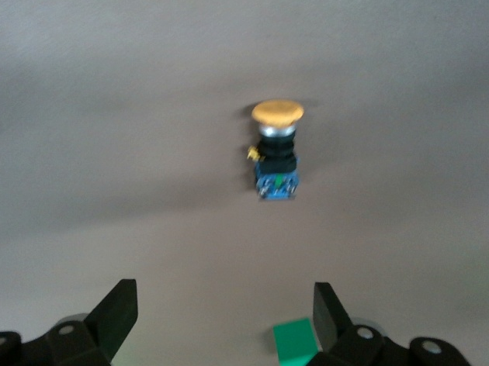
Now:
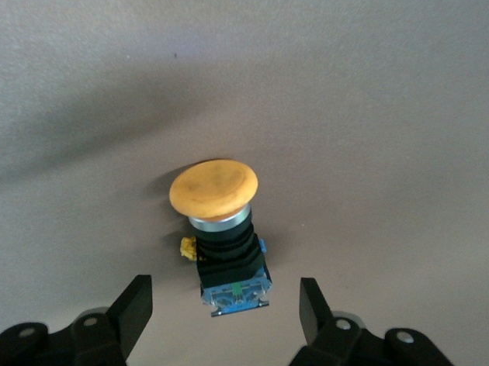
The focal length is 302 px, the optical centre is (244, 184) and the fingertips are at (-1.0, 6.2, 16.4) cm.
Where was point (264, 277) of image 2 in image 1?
[295, 176]
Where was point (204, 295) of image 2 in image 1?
[258, 182]
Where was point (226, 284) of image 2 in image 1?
[273, 174]
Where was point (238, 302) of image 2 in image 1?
[277, 191]
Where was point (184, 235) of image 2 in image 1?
[251, 145]
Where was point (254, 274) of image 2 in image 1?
[291, 171]
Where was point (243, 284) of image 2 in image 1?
[283, 177]
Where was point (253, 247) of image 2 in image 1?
[292, 155]
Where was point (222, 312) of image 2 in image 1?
[266, 198]
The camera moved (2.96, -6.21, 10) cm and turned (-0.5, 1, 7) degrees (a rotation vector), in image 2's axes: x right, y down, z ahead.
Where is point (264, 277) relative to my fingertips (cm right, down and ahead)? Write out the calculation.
Match in image 1: (295, 176)
Lens distortion: small
Corrected for the turn = (295, 176) rotated by (0.5, -1, -7) degrees = (288, 168)
Shift in y = 168 − 277 = -109 px
Pixels from centre = 168 − 184 = -16 px
Depth = (focal length × move down − pixels from centre × move ahead) / shift = (302 × (-6.21) − (-16) × 10) / (-109) = (-1875.42 − (-160)) / (-109) = -1715.42 / (-109) = 15.7 cm
Right of the camera = (x − centre x) × depth / focal length = (264 − 244) × 15.7 / 302 = 1.0 cm
Down from the camera = (y − centre y) × depth / focal length = (277 − 184) × 15.7 / 302 = 4.8 cm
Offset = (right, down, depth) − fingertips = (1.0, 4.8, 15.7) − (-1.0, 6.2, 16.4) = (2.0, -1.4, -0.7) cm
Between the fingers? maybe
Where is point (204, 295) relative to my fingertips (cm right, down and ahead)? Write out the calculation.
Match in image 1: (258, 182)
Lens distortion: small
Corrected for the turn = (258, 182) rotated by (0.5, -1, -7) degrees = (252, 178)
Shift in y = 178 − 295 = -117 px
Pixels from centre = 178 − 184 = -6 px
Depth = (focal length × move down − pixels from centre × move ahead) / shift = (302 × (-6.21) − (-6) × 10) / (-117) = (-1875.42 − (-60)) / (-117) = -1815.42 / (-117) = 15.5 cm
Right of the camera = (x − centre x) × depth / focal length = (204 − 244) × 15.5 / 302 = -2.1 cm
Down from the camera = (y − centre y) × depth / focal length = (295 − 184) × 15.5 / 302 = 5.7 cm
Offset = (right, down, depth) − fingertips = (-2.1, 5.7, 15.5) − (-1.0, 6.2, 16.4) = (-1.1, -0.5, -0.9) cm
Between the fingers? yes
